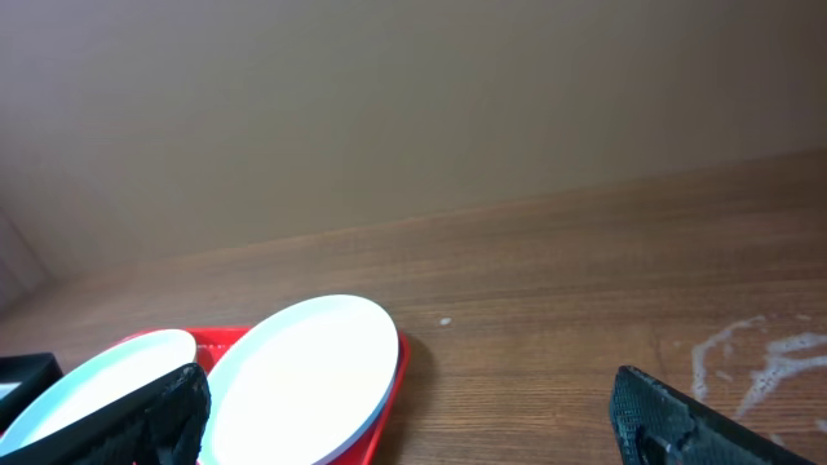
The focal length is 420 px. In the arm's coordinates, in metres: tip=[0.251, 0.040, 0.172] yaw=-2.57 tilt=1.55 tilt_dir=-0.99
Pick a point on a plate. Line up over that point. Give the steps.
Plate: at (304, 376)
Spot straight below the gripper: below the picture
Error right in the picture ≈ -0.147 m
Error up in the picture ≈ 0.210 m
Picture right, in the arm's axes = (cos(yaw), sin(yaw)) = (cos(-2.57), sin(-2.57)) = (-0.841, -0.541)
Picture up, in the arm's axes = (-sin(yaw), cos(yaw)) = (0.541, -0.841)
Move = error right × picture right + error up × picture up = -0.147 × (-0.841, -0.541) + 0.210 × (0.541, -0.841) = (0.237, -0.097) m
New position = tip + move = (0.251, 0.040) + (0.237, -0.097) = (0.488, -0.057) m
Distance to move = √(0.237² + (-0.097)²) = 0.256 m
Lined up already (within 0.02 m)? 0.256 ≥ 0.02, so no
